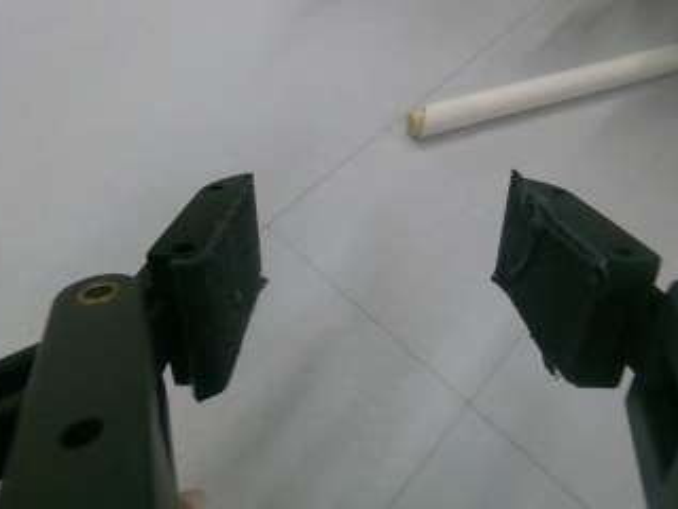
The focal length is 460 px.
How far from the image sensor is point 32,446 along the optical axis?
0.169ft

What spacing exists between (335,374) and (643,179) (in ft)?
0.492

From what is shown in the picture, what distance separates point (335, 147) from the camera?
0.189 m

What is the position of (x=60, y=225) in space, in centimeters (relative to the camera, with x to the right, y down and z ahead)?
(-10.0, -1.0, 16.7)

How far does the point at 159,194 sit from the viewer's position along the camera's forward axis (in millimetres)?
175

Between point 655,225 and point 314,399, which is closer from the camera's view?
point 314,399

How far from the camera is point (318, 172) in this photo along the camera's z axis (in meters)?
0.182

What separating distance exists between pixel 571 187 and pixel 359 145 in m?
0.087

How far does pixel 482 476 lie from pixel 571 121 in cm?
15.3

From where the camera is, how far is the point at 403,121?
7.75 inches

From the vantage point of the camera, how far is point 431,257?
166mm

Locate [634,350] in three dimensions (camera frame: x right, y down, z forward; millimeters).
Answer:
(51, 17, 77)

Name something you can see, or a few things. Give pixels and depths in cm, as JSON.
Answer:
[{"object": "white stick", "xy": [547, 90], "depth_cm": 19.6}]

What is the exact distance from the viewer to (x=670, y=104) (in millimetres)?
207

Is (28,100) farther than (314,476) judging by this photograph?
Yes

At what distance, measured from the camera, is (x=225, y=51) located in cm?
21.4

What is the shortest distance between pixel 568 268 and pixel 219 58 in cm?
18.6

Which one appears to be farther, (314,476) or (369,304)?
(369,304)
